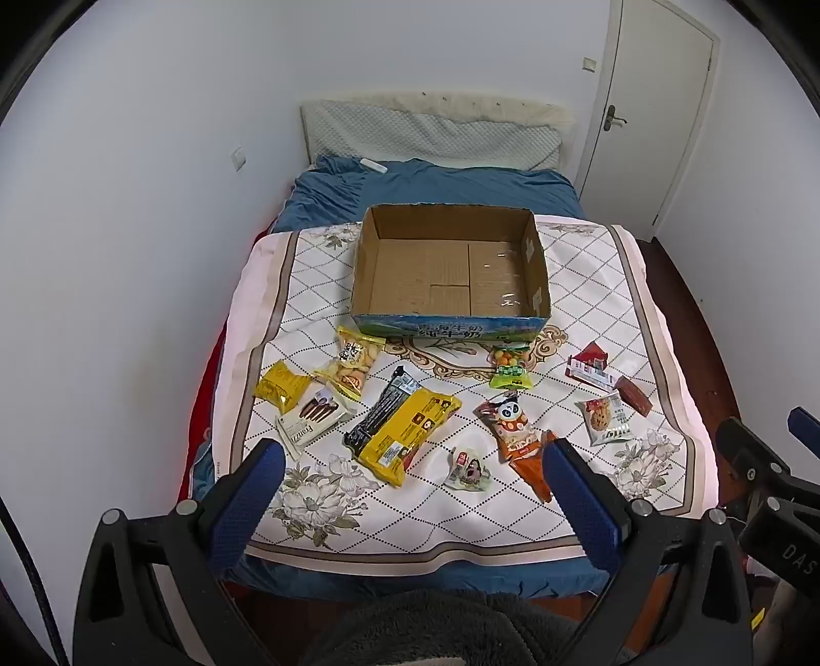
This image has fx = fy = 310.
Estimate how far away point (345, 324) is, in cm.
59.3
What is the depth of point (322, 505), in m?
0.39
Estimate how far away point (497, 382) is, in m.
0.52
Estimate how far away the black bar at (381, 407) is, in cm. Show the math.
Actual size ≈ 14.7 cm
Endpoints: (346, 446), (410, 375)
Size in the image = √((410 − 346)² + (446 − 375)²) = 96 px
Depth = focal length × actual size / size in the image = 310 × 14.7 / 96 = 47.5 cm
